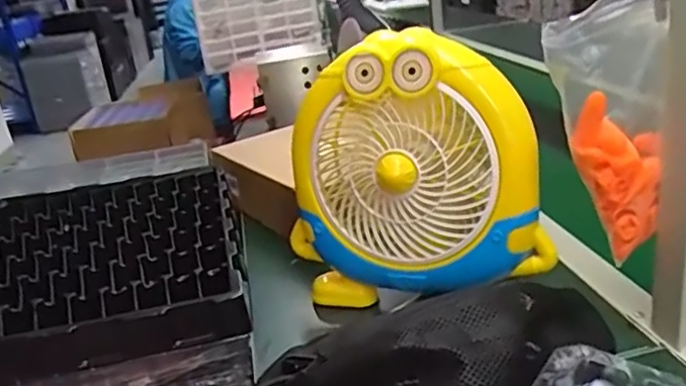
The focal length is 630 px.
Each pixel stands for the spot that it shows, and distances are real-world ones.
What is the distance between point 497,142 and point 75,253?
0.504 metres

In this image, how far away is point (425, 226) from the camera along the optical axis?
23.97 inches

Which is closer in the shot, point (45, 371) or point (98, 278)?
point (45, 371)

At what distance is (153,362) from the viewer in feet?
2.005

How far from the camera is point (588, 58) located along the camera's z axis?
0.562 metres

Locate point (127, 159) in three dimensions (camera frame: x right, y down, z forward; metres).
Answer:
(-0.390, -0.061, 1.143)

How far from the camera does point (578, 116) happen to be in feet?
1.752

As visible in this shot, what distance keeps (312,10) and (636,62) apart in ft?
6.214

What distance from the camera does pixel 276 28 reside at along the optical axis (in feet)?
7.657

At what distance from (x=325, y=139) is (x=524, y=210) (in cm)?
20.1

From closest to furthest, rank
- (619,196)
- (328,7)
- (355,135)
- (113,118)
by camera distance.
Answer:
(619,196)
(355,135)
(113,118)
(328,7)

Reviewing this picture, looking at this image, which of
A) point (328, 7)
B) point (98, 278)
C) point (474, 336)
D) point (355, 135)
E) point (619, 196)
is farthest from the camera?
point (328, 7)

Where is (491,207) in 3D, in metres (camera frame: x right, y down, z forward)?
(0.135, 0.013, 0.574)

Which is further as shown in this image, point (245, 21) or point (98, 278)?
point (245, 21)

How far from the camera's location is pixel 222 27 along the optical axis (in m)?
2.369

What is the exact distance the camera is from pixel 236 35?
2348 millimetres

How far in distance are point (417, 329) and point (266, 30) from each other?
6.546ft

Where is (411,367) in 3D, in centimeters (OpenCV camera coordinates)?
(5.2, 13.3, 48.1)

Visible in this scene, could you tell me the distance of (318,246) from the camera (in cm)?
65.8

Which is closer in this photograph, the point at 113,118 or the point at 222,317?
the point at 222,317

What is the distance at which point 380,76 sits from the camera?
577 millimetres

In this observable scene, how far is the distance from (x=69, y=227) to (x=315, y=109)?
43.8 centimetres

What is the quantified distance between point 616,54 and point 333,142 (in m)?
0.266
